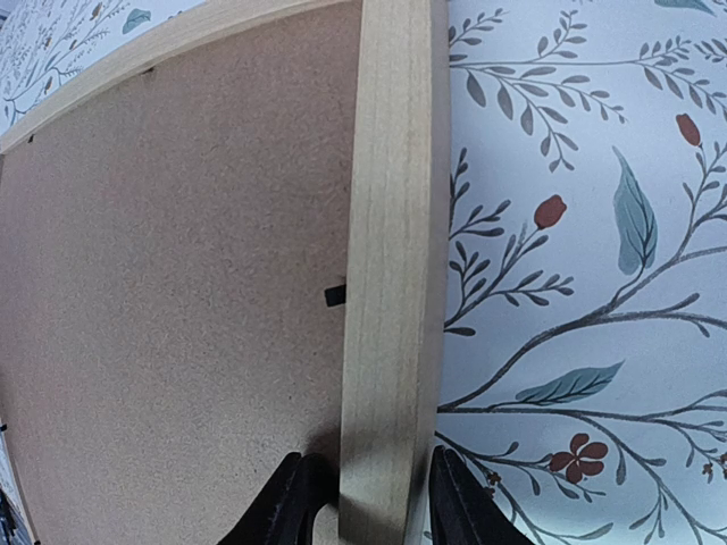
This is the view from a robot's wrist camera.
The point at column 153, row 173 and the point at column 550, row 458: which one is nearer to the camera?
point at column 550, row 458
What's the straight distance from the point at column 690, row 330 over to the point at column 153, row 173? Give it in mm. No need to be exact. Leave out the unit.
175
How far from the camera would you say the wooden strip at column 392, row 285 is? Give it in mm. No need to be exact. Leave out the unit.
83
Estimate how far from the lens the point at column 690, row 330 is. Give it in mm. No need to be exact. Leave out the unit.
77
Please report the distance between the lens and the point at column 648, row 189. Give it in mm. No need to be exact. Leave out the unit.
82
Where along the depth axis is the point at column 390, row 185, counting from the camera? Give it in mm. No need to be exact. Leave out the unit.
83
